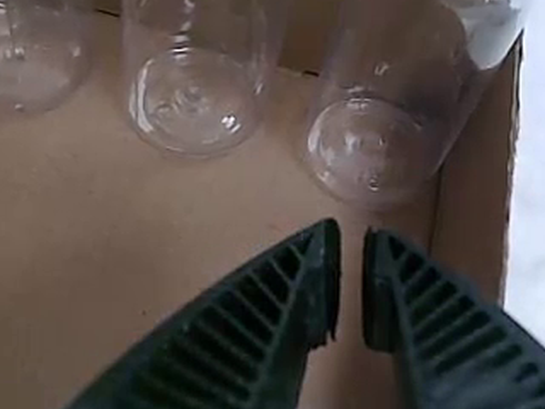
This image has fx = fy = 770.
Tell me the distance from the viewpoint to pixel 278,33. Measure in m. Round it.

0.21

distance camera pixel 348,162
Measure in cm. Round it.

22

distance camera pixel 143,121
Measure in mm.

231

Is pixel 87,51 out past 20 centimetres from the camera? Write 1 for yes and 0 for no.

1

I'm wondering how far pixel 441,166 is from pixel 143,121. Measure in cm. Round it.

9

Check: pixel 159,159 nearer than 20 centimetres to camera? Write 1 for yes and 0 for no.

0

